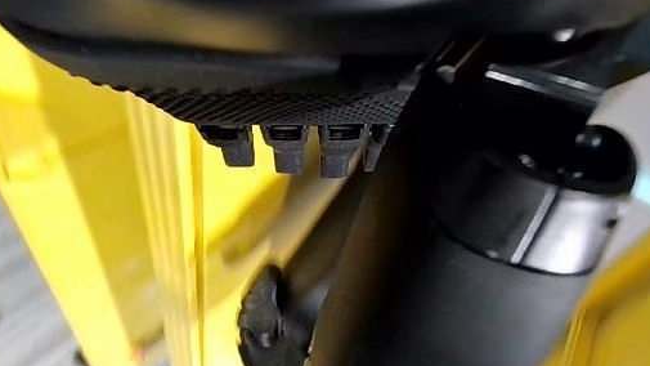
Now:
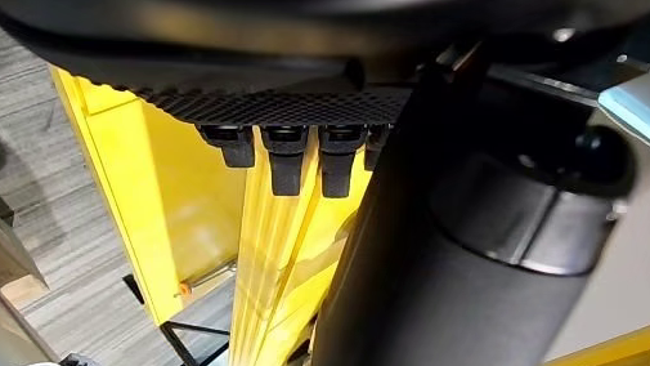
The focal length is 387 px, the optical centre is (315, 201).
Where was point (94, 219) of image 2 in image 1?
[31, 293]
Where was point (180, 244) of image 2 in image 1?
[127, 304]
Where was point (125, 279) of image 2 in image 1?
[74, 356]
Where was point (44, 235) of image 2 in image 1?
out of view
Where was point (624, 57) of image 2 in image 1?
on the gripper
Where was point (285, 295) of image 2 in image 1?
[201, 313]
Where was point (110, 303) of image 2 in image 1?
out of view
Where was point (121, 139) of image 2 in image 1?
[49, 202]
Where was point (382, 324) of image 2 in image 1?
on the gripper
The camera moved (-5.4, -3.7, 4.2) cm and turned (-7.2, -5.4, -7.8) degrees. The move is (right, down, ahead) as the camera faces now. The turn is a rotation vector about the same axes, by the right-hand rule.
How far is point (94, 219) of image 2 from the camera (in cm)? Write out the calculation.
Match in image 1: (31, 293)
Lens distortion: small
Corrected for the turn = (31, 293) rotated by (7.2, 5.4, 7.8) degrees = (81, 205)
Parallax in y = 205 − 219 = -14 px
Pixels from centre = 205 − 201 = 4 px
Depth = (focal length × move down − pixels from centre × move ahead) / parallax = (387 × (-3.7) − 4 × 4.2) / (-14) = (-1431.9 − 16.8) / (-14) = -1448.7 / (-14) = 103.5 cm
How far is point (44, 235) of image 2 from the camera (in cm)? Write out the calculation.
Match in image 1: out of view, so can't triangulate
Estimated depth ≈ 93.5 cm
